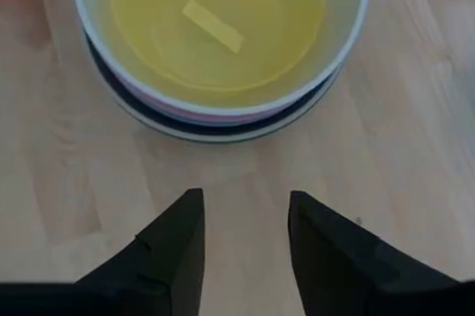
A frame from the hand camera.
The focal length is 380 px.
[INFO] TCP centering move for the pale strip @ <214, 25>: 0.5 centimeters to the left, 4.1 centimeters up
[INFO] fingertips to the pale strip @ <214, 25> along approach axis: 16.4 centimeters
